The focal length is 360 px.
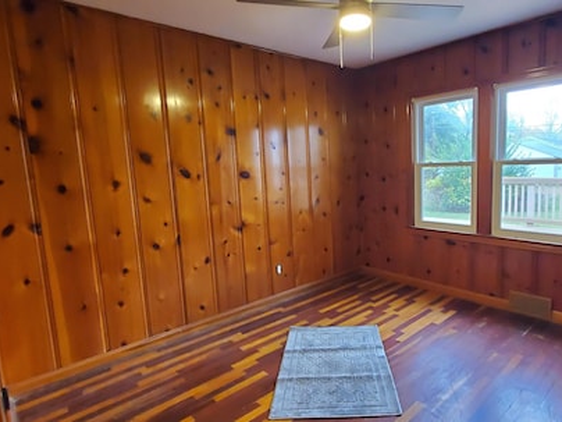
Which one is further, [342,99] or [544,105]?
[342,99]

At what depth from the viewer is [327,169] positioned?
3.96m

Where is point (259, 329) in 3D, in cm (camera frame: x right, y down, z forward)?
(-16, 100, 307)

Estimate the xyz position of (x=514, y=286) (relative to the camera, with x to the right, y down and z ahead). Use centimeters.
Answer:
(206, 66, 289)

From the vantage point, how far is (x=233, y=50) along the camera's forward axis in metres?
3.17

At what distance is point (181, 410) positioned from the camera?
211cm

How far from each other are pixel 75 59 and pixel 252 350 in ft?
7.63

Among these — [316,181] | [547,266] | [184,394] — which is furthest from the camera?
[316,181]

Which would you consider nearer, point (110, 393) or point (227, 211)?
point (110, 393)

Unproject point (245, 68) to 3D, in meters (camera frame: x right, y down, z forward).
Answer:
(-0.29, -1.27, 3.27)

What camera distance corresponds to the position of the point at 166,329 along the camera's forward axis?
3011 mm

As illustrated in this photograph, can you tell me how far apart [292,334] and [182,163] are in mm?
1633

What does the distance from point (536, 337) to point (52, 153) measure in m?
3.59

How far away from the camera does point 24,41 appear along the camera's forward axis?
2399 mm

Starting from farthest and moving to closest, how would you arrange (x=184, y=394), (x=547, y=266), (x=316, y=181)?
1. (x=316, y=181)
2. (x=547, y=266)
3. (x=184, y=394)

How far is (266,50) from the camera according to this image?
3.36m

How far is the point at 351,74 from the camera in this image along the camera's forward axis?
4.00 metres

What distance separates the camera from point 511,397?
6.05ft

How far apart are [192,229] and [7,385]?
4.77ft

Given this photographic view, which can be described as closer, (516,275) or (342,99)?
(516,275)

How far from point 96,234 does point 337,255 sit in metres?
2.44

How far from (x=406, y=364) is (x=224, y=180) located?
2078mm

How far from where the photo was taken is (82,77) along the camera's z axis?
259cm
